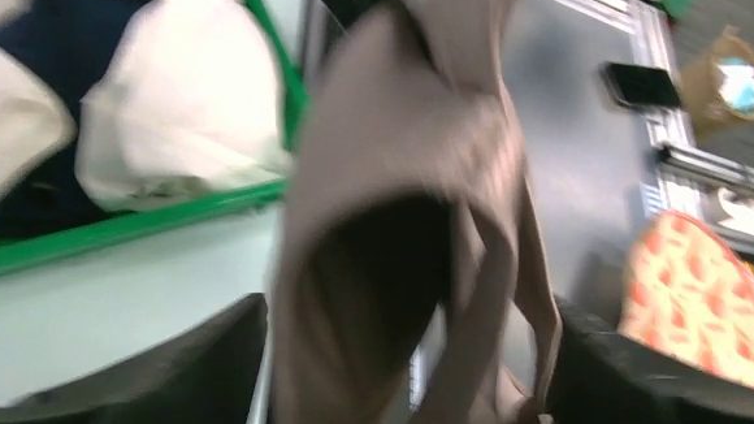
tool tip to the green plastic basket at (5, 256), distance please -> ~285 millimeters.
